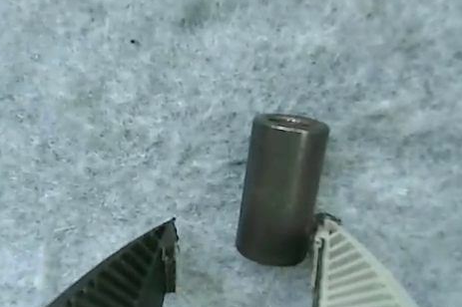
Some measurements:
* **the lone upright sleeve real width (inches):** 0.8
* **the lone upright sleeve length (inches):** 1.7
* **the lone upright sleeve camera depth (inches):** 4.9
